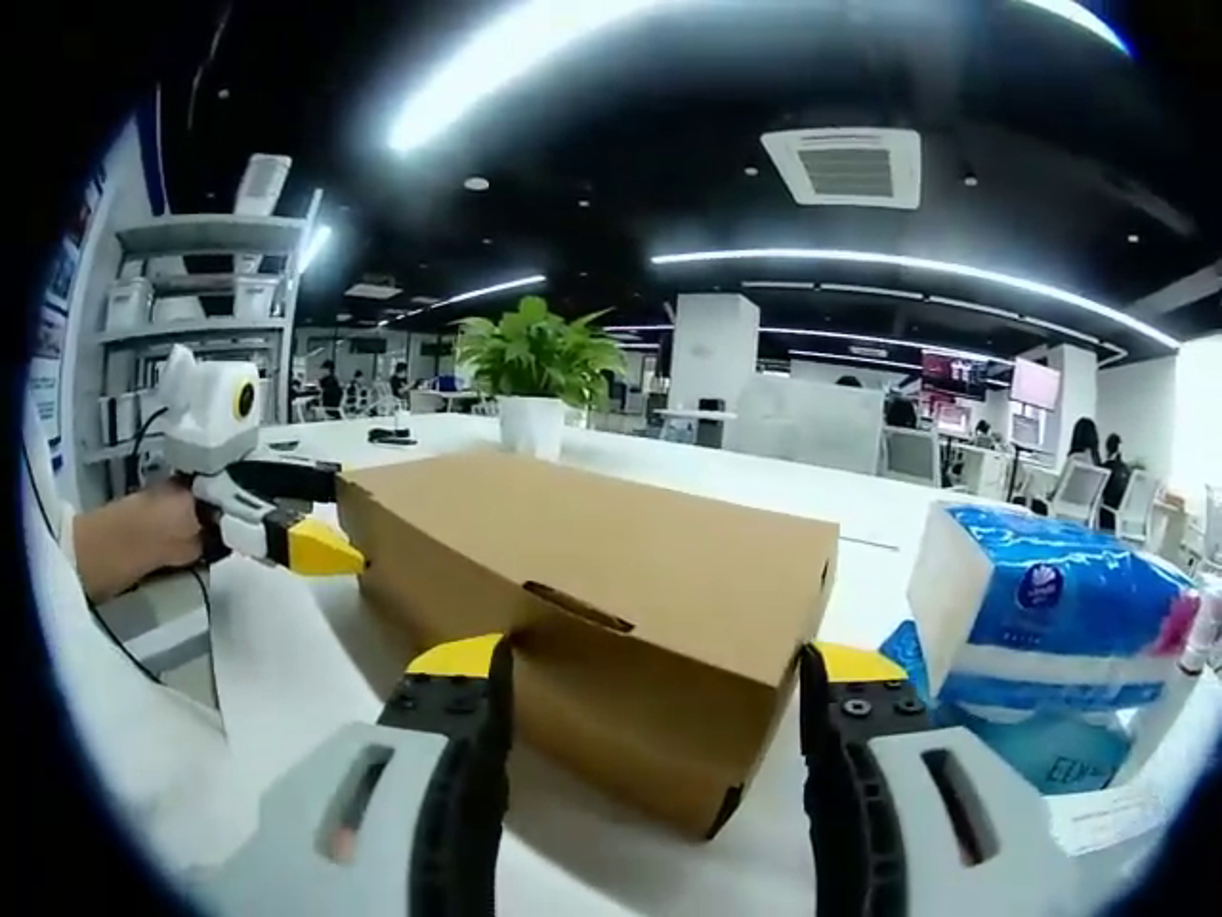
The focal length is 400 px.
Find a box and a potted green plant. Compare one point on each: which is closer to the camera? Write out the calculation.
Box: at (659, 610), depth ≈ 10.7 cm
Potted green plant: at (541, 362), depth ≈ 75.1 cm
Comparison: 10.7 < 75.1
Answer: box
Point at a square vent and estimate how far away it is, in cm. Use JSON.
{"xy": [850, 167], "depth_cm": 174.0}
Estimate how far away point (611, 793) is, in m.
0.118
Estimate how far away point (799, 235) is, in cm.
307.3
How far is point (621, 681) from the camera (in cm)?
9.7
